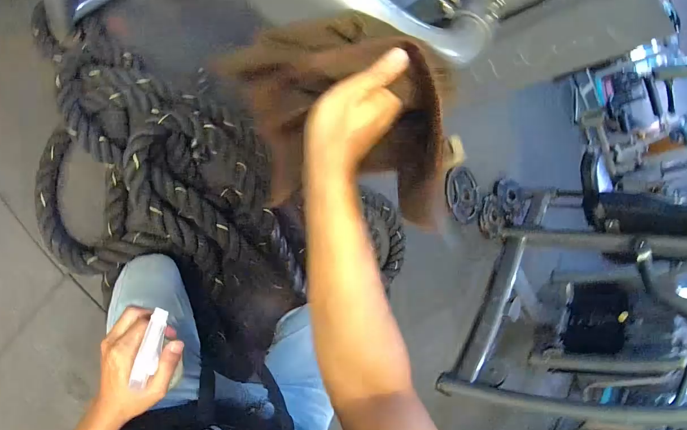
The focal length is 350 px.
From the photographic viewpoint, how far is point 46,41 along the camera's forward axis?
496 millimetres

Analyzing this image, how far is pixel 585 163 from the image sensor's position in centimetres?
129.2

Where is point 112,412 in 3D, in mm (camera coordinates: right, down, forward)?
(-225, 210, 255)

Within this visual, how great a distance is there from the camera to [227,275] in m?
0.715

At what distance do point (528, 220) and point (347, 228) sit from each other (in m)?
1.583

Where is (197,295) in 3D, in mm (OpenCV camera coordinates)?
(-303, 174, 673)

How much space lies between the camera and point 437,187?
1.261m

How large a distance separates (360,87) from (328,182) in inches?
3.25

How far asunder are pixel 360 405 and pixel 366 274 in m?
0.129

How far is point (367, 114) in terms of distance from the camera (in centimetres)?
27.6

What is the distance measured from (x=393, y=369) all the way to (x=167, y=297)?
0.431 metres

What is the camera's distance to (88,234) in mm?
562

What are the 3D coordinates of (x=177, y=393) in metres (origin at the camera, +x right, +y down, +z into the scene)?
(-0.237, 0.274, 0.427)

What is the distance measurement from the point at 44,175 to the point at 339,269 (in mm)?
653

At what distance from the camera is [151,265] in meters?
0.585

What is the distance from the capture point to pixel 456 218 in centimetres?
130.1

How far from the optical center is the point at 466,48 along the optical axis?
36.3cm
